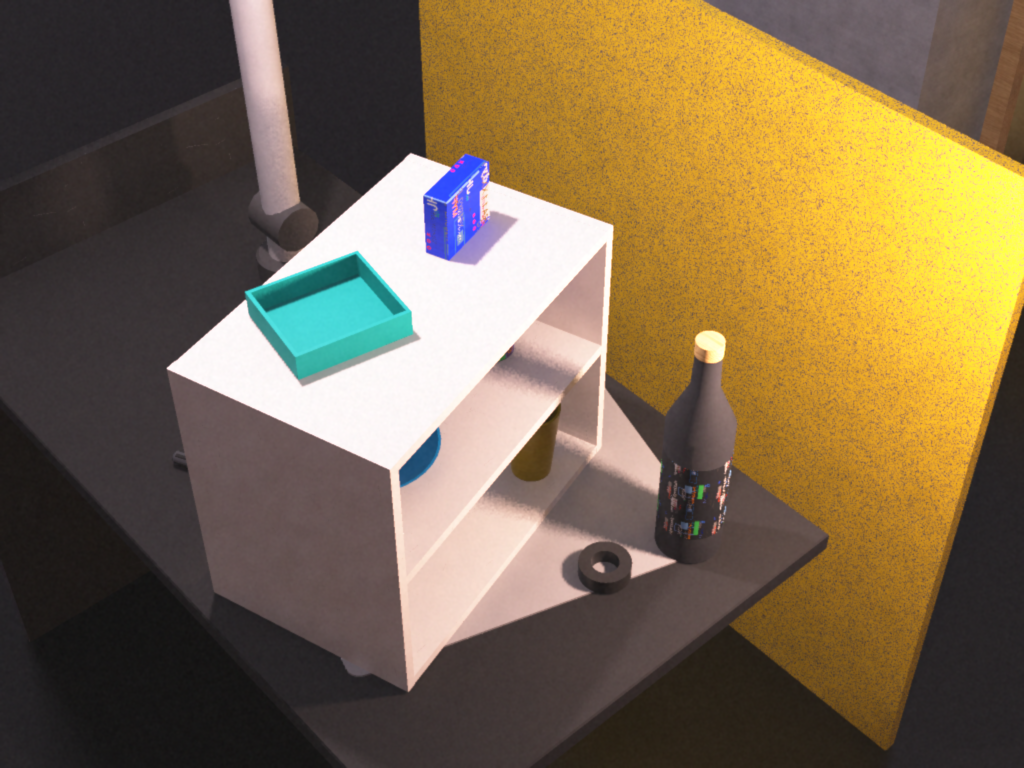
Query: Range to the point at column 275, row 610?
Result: 1.65 m from the camera.
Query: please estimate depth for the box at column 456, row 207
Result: Approximately 1.56 m.
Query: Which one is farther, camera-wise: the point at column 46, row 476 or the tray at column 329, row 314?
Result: It's the point at column 46, row 476.
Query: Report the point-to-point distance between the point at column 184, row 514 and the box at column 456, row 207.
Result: Best guess: 0.52 m.
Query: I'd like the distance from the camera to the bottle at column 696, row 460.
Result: I'd estimate 1.61 m.
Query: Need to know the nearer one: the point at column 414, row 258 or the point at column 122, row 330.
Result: That's the point at column 414, row 258.
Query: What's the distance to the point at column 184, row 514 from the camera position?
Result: 1.79 m or so.
